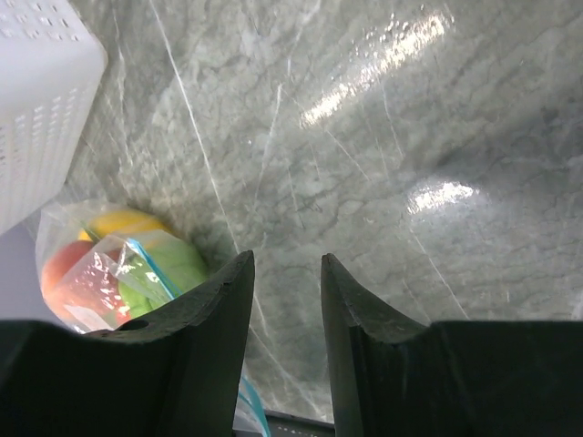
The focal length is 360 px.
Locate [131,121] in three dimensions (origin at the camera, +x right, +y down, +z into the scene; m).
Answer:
(-0.138, -0.079, 0.294)

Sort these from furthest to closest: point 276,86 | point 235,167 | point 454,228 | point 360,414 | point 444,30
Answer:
point 235,167
point 276,86
point 454,228
point 444,30
point 360,414

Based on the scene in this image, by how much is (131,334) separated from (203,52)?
0.622 feet

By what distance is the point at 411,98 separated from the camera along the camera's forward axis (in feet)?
0.50

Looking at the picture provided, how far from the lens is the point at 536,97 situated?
0.13 metres

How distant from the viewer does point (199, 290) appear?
3.95 inches

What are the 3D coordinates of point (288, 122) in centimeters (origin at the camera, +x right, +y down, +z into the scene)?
(-0.6, -5.2, 19.8)

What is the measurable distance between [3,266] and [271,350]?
680 millimetres

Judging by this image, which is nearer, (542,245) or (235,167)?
(542,245)

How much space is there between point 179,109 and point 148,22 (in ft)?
0.18

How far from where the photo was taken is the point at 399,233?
0.619ft

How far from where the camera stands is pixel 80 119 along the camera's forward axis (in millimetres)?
309

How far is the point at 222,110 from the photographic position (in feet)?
0.74

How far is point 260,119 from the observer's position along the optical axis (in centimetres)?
21.0

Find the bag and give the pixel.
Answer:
(118, 264)

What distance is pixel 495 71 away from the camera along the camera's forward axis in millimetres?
130

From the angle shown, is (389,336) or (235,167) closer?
(389,336)

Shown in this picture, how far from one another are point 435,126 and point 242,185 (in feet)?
0.45
